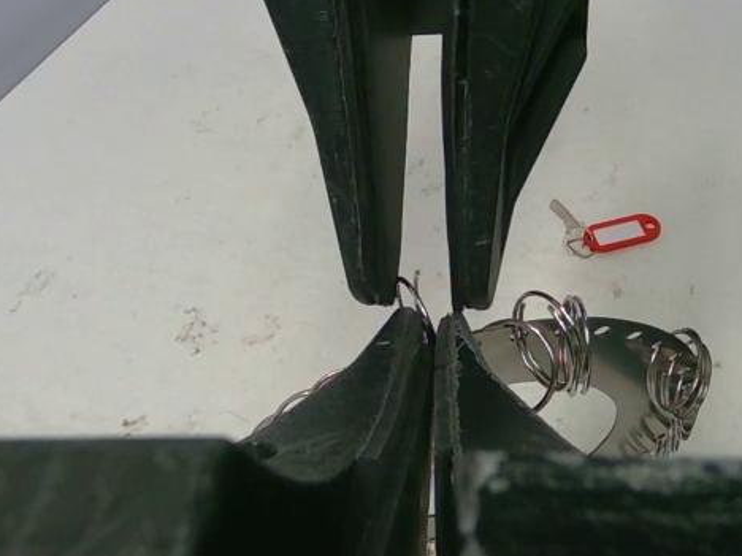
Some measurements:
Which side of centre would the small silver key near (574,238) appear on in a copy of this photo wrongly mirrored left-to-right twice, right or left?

Right.

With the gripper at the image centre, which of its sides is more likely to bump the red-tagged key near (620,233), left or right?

Right.

